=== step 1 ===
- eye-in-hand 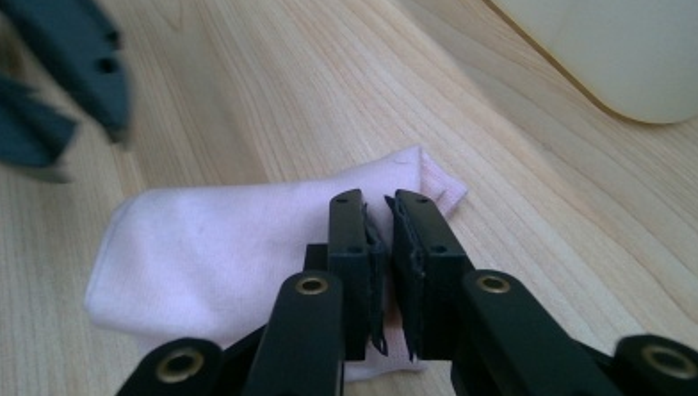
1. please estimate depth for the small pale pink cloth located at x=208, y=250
0.093 m
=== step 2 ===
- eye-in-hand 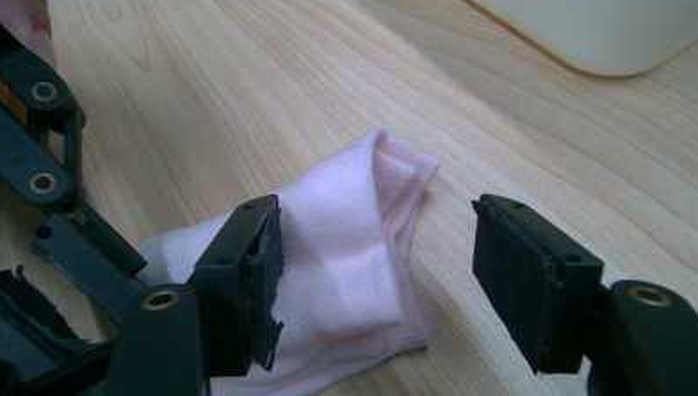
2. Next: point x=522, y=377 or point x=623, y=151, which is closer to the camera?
Point x=522, y=377
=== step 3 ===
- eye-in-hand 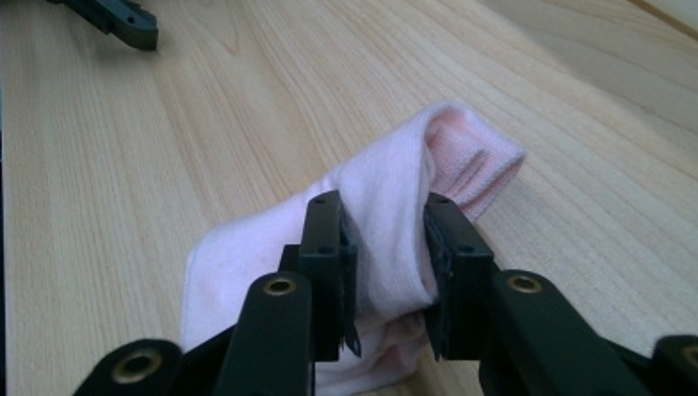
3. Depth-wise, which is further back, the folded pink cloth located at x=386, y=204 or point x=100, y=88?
Point x=100, y=88
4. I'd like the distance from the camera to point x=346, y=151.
0.148 m
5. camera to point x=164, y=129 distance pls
0.174 m
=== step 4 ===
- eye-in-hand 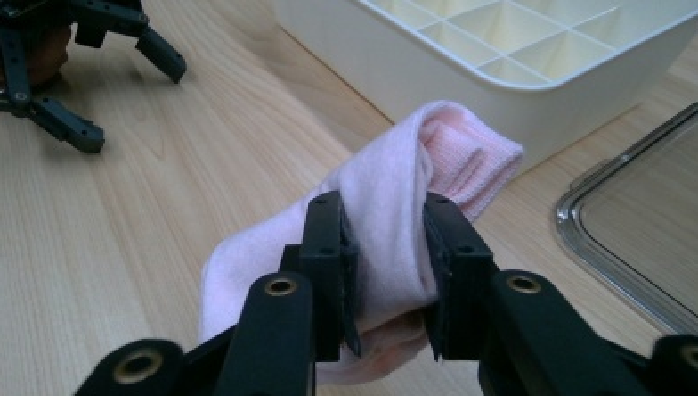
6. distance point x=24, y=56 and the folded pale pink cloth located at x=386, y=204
0.270 m
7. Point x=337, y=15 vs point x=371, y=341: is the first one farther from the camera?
Yes
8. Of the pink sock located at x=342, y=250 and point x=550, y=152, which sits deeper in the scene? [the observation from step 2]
Point x=550, y=152
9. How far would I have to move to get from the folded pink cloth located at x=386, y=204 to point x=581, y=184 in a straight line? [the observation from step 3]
0.077 m
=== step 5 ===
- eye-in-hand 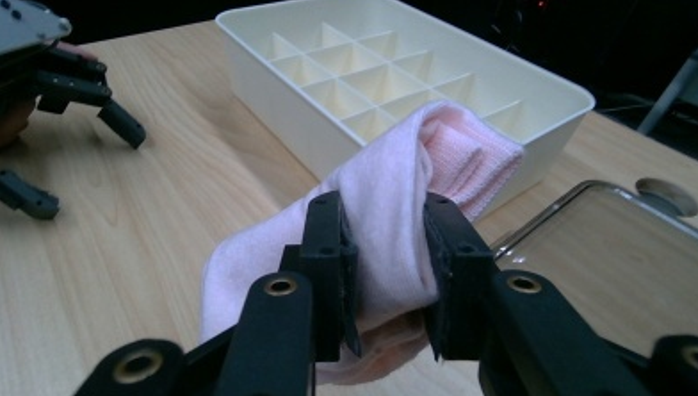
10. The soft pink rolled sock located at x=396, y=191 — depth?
0.084 m
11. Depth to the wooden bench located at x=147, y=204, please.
0.289 m
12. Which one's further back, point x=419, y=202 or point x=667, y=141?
Point x=667, y=141
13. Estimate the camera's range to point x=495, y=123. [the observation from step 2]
0.153 m
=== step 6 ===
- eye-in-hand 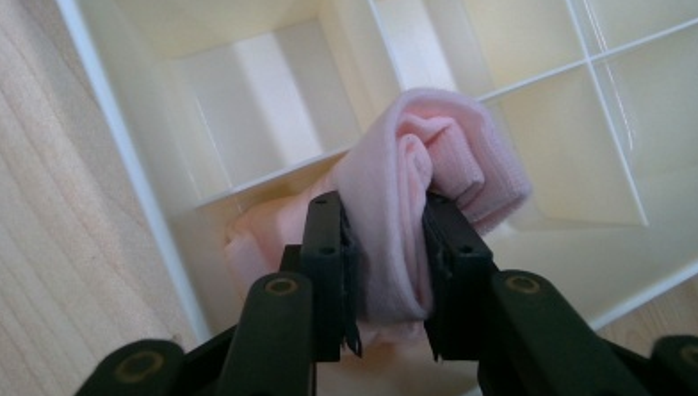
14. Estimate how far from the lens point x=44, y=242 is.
0.131 m
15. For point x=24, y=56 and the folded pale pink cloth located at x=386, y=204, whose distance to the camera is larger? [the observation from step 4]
Point x=24, y=56
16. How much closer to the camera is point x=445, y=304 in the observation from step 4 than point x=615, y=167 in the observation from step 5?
0.292 m
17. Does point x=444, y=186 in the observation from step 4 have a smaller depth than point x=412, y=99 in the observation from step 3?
Yes
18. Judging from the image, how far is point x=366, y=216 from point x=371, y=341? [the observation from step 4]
0.030 m
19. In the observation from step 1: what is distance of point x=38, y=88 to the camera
0.159 m
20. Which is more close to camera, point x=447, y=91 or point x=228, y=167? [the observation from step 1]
Point x=228, y=167
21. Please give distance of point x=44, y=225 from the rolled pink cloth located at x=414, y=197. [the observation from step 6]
0.128 m
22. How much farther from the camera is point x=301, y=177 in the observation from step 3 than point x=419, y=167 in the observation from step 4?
0.061 m
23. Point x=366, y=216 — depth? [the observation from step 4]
0.088 m
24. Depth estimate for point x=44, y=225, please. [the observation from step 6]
0.131 m
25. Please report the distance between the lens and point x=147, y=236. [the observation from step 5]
0.269 m
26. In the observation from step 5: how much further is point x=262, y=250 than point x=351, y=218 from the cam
0.022 m
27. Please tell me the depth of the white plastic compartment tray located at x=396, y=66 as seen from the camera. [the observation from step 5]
0.369 m
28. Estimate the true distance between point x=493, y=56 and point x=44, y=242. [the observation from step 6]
0.186 m
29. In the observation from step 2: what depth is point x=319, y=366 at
0.111 m
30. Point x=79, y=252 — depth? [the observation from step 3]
0.151 m
